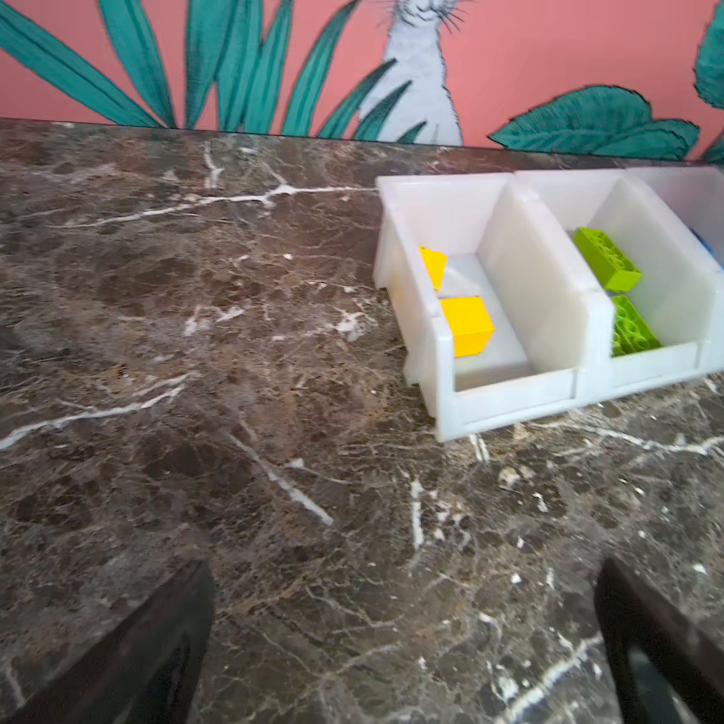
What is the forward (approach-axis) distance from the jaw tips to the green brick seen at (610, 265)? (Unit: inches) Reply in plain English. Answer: Moving straight along its axis, the tool tip reaches the level of the green brick seen at (610, 265) after 11.1in.
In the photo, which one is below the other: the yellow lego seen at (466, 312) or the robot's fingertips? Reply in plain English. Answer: In the photo, the robot's fingertips are below the yellow lego seen at (466, 312).
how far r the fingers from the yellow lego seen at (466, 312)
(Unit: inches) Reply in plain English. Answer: Straight-line range from the fingertips to the yellow lego seen at (466, 312): 9.3in.
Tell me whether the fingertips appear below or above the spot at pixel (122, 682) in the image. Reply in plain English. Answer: The fingertips appear above the spot at pixel (122, 682) in the image.
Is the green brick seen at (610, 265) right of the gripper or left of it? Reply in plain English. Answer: Compared with the jaws, the green brick seen at (610, 265) is off to the right.
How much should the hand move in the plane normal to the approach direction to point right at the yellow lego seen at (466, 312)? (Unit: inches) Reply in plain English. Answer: To line the gripper up with the yellow lego seen at (466, 312) in its own frame, it should move 2.1in to the right and 1.1in down.
